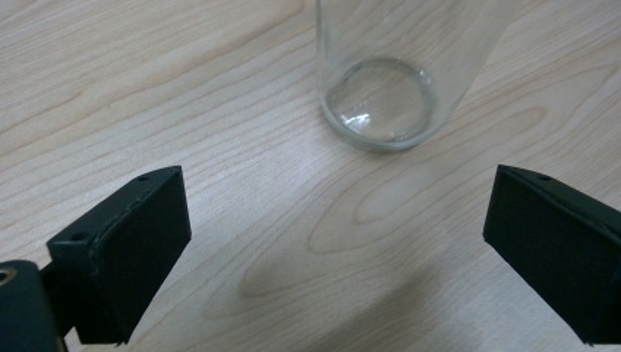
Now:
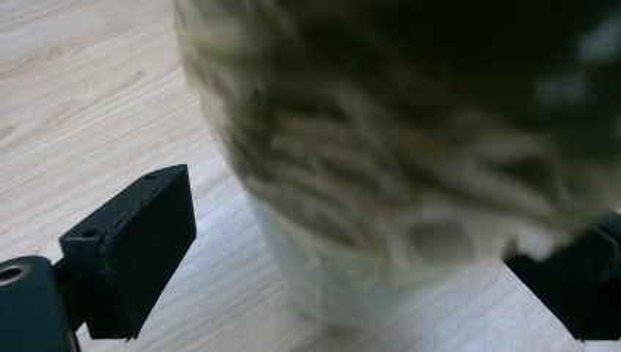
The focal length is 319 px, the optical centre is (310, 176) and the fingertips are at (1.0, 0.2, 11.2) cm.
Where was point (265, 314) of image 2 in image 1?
[307, 143]
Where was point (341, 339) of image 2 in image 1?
[389, 162]
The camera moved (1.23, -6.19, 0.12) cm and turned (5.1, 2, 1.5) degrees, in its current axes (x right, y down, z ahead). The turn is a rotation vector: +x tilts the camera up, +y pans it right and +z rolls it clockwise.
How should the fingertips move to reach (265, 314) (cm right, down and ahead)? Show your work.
Same point in image 1: (307, 143)
Lens distortion: small
Without the rotation = (307, 143) rotated by (-5.1, -2, -1.5) degrees = (295, 172)
Disparity in y = 172 - 314 = -142 px
Pixels from centre = 172 - 176 = -4 px
Depth = (focal length · move down - pixels from centre · move ahead) / disparity = (319 · (-6.19) - (-4) · 0.12) / (-142) = (-1974.61 - (-0.48)) / (-142) = -1974.13 / (-142) = 13.9 cm
Right of the camera = (x - centre x) · depth / focal length = (265 - 310) · 13.9 / 319 = -2.0 cm
Down from the camera = (y - centre y) · depth / focal length = (314 - 176) · 13.9 / 319 = 6.0 cm
Offset = (right, down, depth) - fingertips = (-2.0, 6.0, 13.9) - (1.0, 0.2, 11.2) = (-3.0, 5.8, 2.7) cm
Would closing now pinch that exact spot? no
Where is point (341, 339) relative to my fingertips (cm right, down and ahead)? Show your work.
Same point in image 1: (389, 162)
Lens distortion: small
Without the rotation = (389, 162) rotated by (-5.1, -2, -1.5) degrees = (377, 189)
Disparity in y = 189 - 339 = -150 px
Pixels from centre = 189 - 176 = 13 px
Depth = (focal length · move down - pixels from centre · move ahead) / disparity = (319 · (-6.19) - 13 · 0.12) / (-150) = (-1974.61 - 1.56) / (-150) = -1976.17 / (-150) = 13.2 cm
Right of the camera = (x - centre x) · depth / focal length = (341 - 310) · 13.2 / 319 = 1.3 cm
Down from the camera = (y - centre y) · depth / focal length = (339 - 176) · 13.2 / 319 = 6.7 cm
Offset = (right, down, depth) - fingertips = (1.3, 6.7, 13.2) - (1.0, 0.2, 11.2) = (0.3, 6.5, 2.0) cm
Would closing now pinch that exact spot? no
